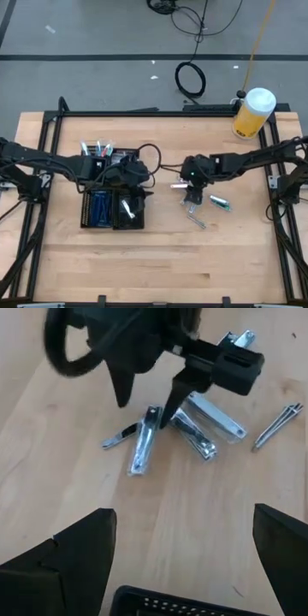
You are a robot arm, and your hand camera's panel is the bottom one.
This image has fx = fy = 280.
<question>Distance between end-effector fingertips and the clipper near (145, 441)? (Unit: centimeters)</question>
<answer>Estimated at 19 centimeters.</answer>
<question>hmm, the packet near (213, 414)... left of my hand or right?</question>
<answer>That's right.</answer>
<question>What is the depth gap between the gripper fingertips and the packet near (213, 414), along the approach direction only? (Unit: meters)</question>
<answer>0.22 meters ahead.</answer>
